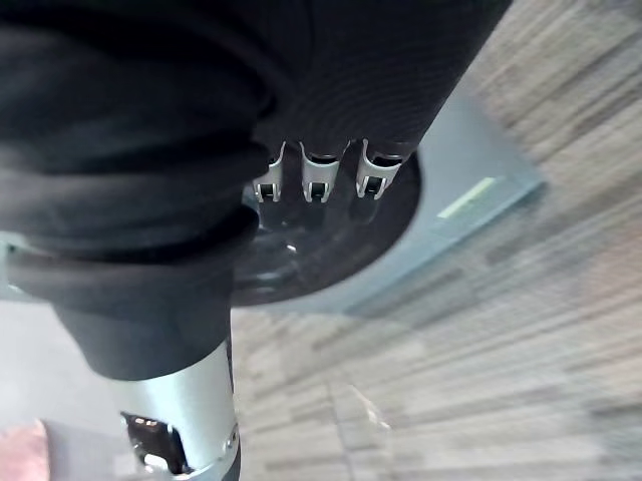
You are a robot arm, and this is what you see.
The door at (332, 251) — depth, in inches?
17.7 in
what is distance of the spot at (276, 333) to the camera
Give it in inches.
46.9 in
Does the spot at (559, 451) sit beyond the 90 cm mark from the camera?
no
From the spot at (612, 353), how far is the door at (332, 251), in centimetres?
44.5 cm
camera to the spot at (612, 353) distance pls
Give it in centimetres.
44.4 cm
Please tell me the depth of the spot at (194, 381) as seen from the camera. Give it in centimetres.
7.4 cm
